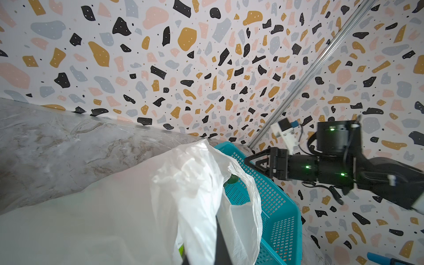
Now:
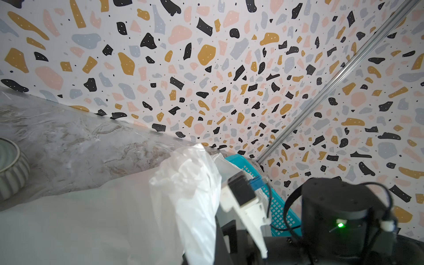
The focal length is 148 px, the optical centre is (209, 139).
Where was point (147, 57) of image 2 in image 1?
[122, 46]
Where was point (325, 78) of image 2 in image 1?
[311, 57]
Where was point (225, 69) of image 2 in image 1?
[208, 54]
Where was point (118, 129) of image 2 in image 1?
[100, 126]
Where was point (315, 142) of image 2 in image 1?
[303, 123]
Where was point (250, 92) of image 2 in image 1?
[236, 77]
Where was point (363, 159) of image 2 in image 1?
hidden
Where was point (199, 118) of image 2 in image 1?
[186, 108]
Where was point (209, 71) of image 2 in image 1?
[192, 57]
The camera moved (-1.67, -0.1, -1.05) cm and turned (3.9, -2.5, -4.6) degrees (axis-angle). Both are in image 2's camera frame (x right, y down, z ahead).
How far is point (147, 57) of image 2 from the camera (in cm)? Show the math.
Match in image 1: (122, 46)
Lens distortion: small, but non-square pixels can throw off triangulation
Estimated depth ≈ 45.8 cm
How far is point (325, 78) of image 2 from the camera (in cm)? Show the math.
Match in image 1: (311, 57)
Lens distortion: small, but non-square pixels can throw off triangulation
Estimated depth ≈ 71.0 cm
